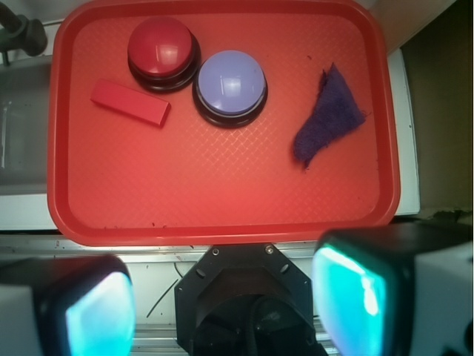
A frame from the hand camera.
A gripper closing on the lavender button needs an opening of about eight centimetres.
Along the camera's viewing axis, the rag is twenty-eight centimetres out.
